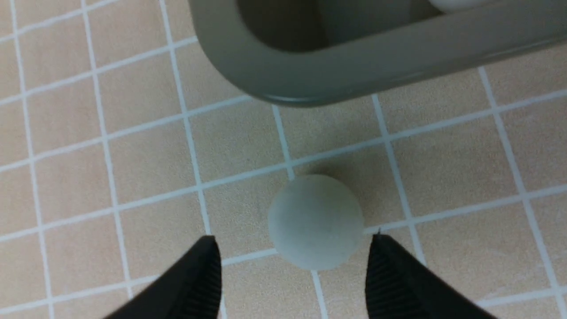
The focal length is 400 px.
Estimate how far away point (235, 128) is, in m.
0.20
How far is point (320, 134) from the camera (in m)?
0.19
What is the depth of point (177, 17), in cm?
21.7
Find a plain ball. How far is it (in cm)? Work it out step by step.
Position in the image: (316, 219)
Edge pixels: (268, 222), (363, 222)
Apparent size = 363 − 268 = 95 px
Actual size ≈ 3.8 cm
Depth = focal length × actual size / apparent size = 400 × 3.8 / 95 = 16.0 cm
